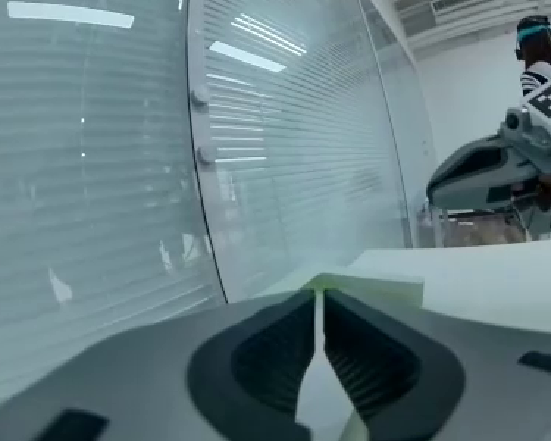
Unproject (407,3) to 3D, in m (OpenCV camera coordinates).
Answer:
(1.533, -2.685, 1.631)

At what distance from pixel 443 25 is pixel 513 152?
10.375 ft

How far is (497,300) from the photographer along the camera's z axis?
0.236m

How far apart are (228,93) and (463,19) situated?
322.1cm

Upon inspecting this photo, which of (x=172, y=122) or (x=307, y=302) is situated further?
(x=172, y=122)

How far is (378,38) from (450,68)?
1.878 metres

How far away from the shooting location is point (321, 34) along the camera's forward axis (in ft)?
1.933

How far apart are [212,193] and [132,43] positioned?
264mm

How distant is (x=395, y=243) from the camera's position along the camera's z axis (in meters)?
0.928

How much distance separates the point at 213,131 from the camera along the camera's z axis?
0.358 meters

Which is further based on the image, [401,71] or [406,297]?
[401,71]

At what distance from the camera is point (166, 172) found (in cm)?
31.1

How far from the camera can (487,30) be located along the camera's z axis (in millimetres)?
1351

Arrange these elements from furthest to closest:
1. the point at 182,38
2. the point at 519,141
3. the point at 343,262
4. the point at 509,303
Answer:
the point at 343,262 > the point at 182,38 > the point at 509,303 > the point at 519,141

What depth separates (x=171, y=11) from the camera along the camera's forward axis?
0.278m

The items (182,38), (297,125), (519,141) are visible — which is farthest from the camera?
(297,125)

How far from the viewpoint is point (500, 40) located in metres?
1.295

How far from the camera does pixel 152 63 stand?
27.7 centimetres

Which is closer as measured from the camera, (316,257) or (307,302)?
(307,302)

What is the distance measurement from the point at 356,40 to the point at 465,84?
92.17 inches

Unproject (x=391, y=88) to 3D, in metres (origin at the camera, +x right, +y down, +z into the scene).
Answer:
(0.688, -0.798, 1.073)

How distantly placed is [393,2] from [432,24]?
0.593 meters

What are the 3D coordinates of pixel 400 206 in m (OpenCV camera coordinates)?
(0.625, -0.057, 1.004)
